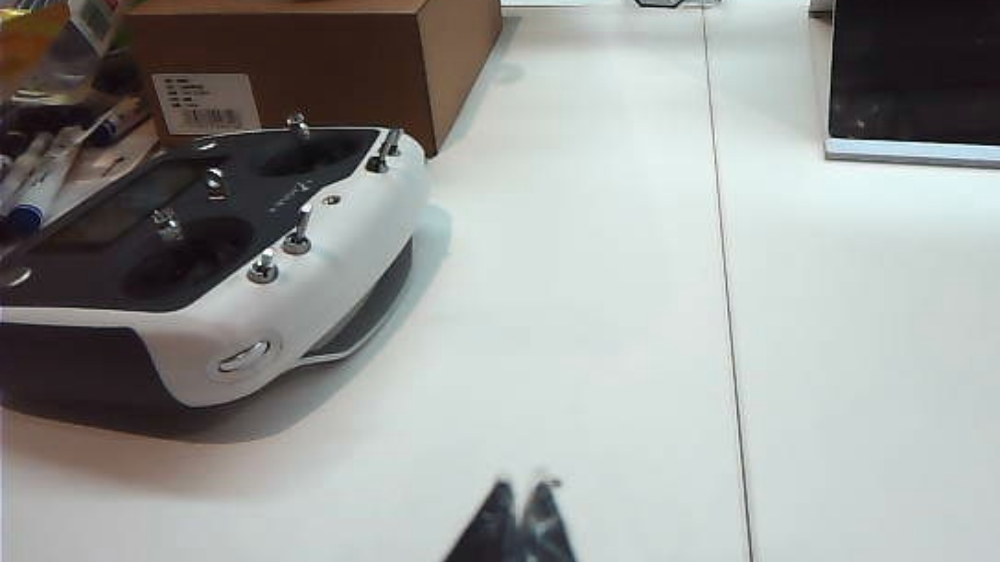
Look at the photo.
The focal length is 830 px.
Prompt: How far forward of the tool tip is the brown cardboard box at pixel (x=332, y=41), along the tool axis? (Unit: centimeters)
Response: Approximately 37.3 cm.

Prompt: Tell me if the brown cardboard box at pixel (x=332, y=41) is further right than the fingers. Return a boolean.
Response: False

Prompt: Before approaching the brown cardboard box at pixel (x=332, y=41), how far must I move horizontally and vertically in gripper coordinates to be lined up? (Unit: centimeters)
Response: Left by 16.1 cm / down by 5.3 cm.

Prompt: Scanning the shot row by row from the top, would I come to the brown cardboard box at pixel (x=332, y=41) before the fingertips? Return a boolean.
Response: True.

